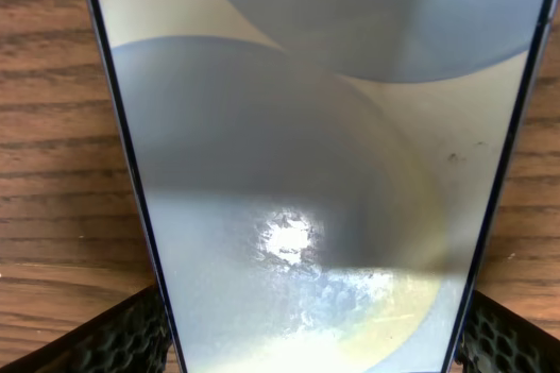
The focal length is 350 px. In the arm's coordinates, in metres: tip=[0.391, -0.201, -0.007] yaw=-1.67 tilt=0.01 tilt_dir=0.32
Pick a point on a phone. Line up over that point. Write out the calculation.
Phone: pixel (321, 105)
Spot straight below the gripper: (313, 304)
Gap right in the picture ~ 0.001 m
Gap up in the picture ~ 0.056 m
Picture right, in the arm's axes = (cos(yaw), sin(yaw)) = (cos(-1.67), sin(-1.67)) = (-0.099, -0.995)
Picture up, in the arm's axes = (-sin(yaw), cos(yaw)) = (0.995, -0.099)
Move = gap right * picture right + gap up * picture up = 0.001 * (-0.099, -0.995) + 0.056 * (0.995, -0.099) = (0.056, -0.007) m
Goal = tip + move = (0.391, -0.201) + (0.056, -0.007) = (0.447, -0.208) m
Distance to move = sqrt(0.056**2 + (-0.007)**2) = 0.056 m
Lined up before the move (within 0.02 m)? 0.056 >= 0.02, so no
